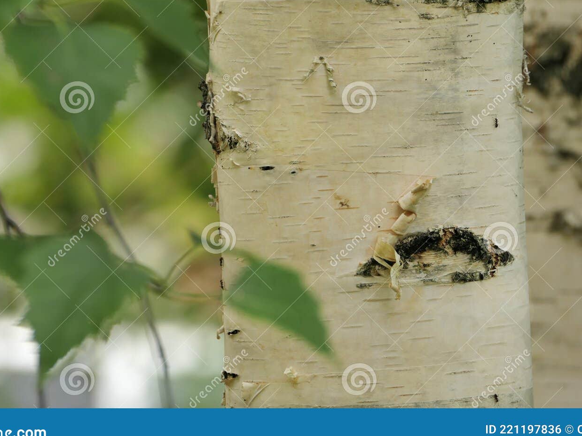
Guess the length of the rough bark patch near column 444, row 251.
[A] 5.2 centimetres
[B] 11.7 centimetres
[C] 3.4 centimetres
[D] 7.8 centimetres
D
